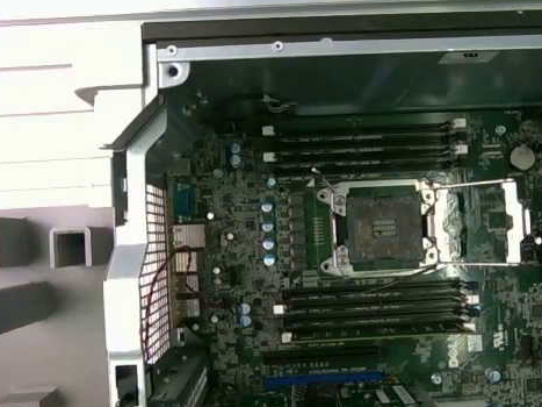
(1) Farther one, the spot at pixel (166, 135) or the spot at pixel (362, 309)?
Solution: The spot at pixel (362, 309)
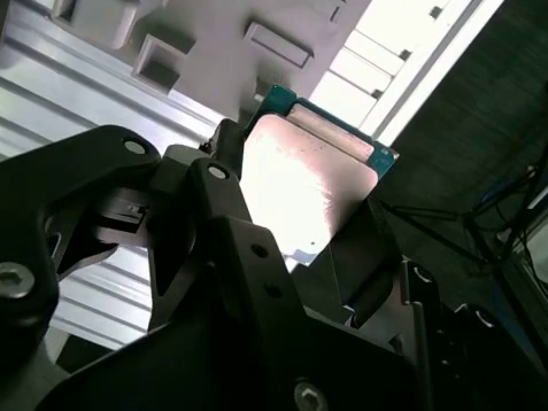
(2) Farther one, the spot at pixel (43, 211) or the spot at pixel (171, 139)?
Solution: The spot at pixel (171, 139)
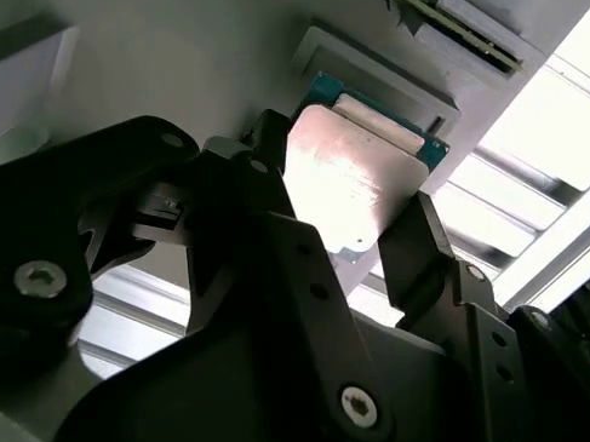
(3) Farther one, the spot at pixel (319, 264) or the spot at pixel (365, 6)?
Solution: The spot at pixel (365, 6)
